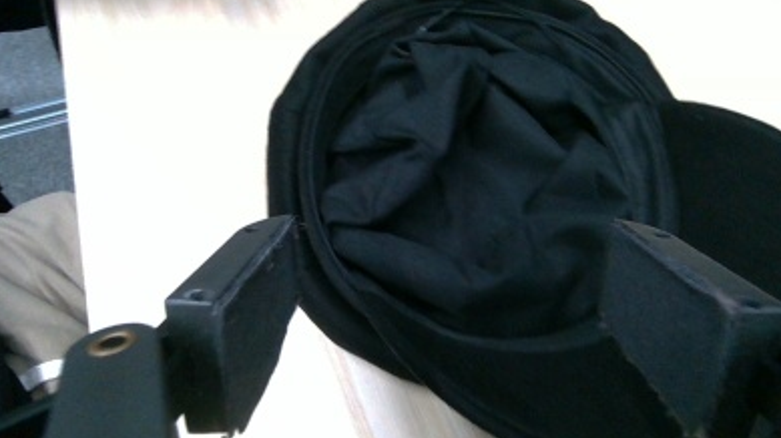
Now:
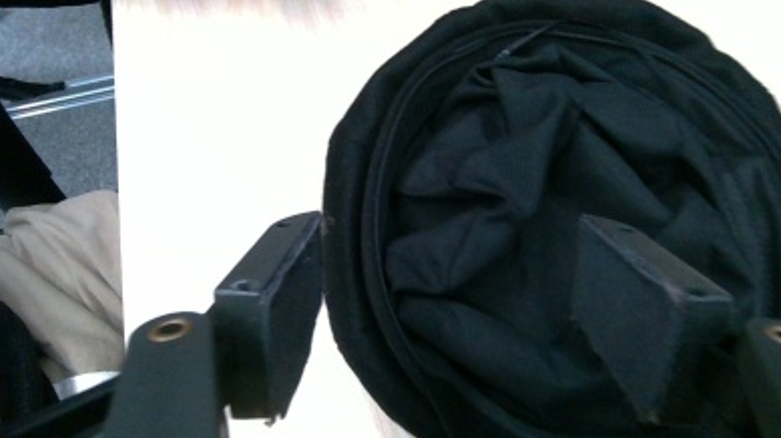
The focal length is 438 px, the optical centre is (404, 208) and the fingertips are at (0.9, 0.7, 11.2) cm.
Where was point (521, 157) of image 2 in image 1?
[433, 110]
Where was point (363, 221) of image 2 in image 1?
[299, 172]
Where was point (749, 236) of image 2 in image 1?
[634, 167]
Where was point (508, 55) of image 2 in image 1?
[425, 31]
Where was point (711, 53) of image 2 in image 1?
[597, 21]
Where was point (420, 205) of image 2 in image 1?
[351, 159]
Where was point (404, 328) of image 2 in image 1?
[338, 255]
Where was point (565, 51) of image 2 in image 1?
[474, 26]
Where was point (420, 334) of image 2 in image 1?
[350, 257]
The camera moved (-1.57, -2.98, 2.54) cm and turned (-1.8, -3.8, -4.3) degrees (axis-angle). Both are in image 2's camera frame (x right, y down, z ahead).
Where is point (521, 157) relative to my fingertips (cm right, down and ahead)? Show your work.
Match in image 1: (433, 110)
Lens distortion: small
With the camera's turn undone = (433, 110) rotated by (1.8, 3.8, 4.3) degrees = (471, 98)
Shift in y = 98 - 157 = -59 px
Pixels from centre = 98 - 208 = -110 px
Depth = (focal length * move down - pixels from centre * move ahead) / shift = (438 * (-2.98) - (-110) * 2.54) / (-59) = (-1305.24 - (-279.4)) / (-59) = -1025.84 / (-59) = 17.4 cm
Right of the camera = (x - centre x) * depth / focal length = (521 - 404) * 17.4 / 438 = 4.6 cm
Down from the camera = (y - centre y) * depth / focal length = (157 - 208) * 17.4 / 438 = -2.0 cm
From the fingertips = (right, down, depth) - fingertips = (4.6, -2.0, 17.4) - (0.9, 0.7, 11.2) = (3.7, -2.7, 6.2) cm
Would closing now pinch that exact spot? no
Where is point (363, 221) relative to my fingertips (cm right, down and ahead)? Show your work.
Match in image 1: (299, 172)
Lens distortion: small
With the camera's turn undone = (299, 172) rotated by (1.8, 3.8, 4.3) degrees = (332, 152)
Shift in y = 152 - 221 = -69 px
Pixels from centre = 152 - 208 = -56 px
Depth = (focal length * move down - pixels from centre * move ahead) / shift = (438 * (-2.98) - (-56) * 2.54) / (-69) = (-1305.24 - (-142.24)) / (-69) = -1163 / (-69) = 16.9 cm
Right of the camera = (x - centre x) * depth / focal length = (363 - 404) * 16.9 / 438 = -1.6 cm
Down from the camera = (y - centre y) * depth / focal length = (221 - 208) * 16.9 / 438 = 0.5 cm
From the fingertips = (right, down, depth) - fingertips = (-1.6, 0.5, 16.9) - (0.9, 0.7, 11.2) = (-2.5, -0.2, 5.7) cm
Would closing now pinch that exact spot? no
